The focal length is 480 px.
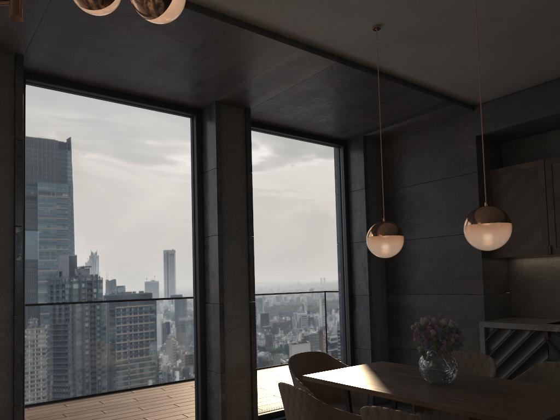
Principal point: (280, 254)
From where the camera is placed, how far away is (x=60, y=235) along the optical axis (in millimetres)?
3726

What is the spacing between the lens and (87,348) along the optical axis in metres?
3.79

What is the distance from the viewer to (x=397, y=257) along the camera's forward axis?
547 centimetres

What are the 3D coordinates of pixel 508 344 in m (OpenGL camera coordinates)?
(2.07, -0.81, -4.36)

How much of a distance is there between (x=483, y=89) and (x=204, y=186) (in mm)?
2668

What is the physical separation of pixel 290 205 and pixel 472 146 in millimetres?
1906

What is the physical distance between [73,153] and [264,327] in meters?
2.36

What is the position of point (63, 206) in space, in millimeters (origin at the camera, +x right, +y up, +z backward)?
(-1683, 367, -3748)

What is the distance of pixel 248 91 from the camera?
13.5 feet

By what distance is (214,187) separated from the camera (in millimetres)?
4288

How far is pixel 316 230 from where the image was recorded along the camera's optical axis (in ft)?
17.5

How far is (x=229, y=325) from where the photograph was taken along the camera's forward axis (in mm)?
4282

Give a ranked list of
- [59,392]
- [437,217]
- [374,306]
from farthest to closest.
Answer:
[374,306], [437,217], [59,392]

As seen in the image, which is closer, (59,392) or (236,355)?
(59,392)

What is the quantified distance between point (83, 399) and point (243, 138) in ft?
8.59

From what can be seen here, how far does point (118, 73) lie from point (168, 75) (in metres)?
0.38

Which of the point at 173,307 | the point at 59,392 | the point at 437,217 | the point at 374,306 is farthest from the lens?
the point at 374,306

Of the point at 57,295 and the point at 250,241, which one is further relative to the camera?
the point at 250,241

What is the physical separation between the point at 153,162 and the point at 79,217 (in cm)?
81

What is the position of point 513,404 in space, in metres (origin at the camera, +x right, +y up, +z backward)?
(1.10, -0.71, -2.28)

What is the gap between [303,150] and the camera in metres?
5.30

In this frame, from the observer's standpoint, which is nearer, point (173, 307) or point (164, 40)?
point (164, 40)

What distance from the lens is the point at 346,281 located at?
18.2 feet
